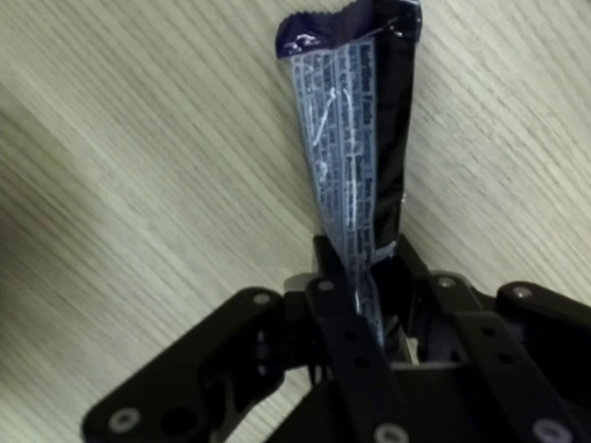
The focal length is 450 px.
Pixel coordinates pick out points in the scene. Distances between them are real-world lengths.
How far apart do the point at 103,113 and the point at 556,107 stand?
0.162 m

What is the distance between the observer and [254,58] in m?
0.156

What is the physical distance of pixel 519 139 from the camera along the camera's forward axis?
0.164 meters

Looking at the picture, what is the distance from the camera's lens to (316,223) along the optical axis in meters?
0.174

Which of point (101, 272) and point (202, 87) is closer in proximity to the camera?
point (202, 87)

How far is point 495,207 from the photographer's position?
0.171 meters

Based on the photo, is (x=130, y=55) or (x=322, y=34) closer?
(x=322, y=34)

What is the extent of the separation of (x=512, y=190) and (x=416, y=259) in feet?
0.176

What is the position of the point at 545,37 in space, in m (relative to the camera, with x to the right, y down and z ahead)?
(0.084, -0.062, 0.154)

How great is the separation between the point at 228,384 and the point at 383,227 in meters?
0.071

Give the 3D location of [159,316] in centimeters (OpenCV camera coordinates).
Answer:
(-5.7, 4.0, 18.6)

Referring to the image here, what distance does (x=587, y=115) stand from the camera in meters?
0.161

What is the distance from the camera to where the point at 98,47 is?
15.5cm

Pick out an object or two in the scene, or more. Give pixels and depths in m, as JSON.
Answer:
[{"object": "dark snack bar", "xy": [345, 141], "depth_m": 0.137}]

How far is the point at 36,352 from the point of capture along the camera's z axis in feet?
0.629

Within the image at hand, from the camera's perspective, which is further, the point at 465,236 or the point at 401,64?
the point at 465,236

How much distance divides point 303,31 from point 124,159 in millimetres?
81

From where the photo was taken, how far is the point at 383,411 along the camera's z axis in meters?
0.074
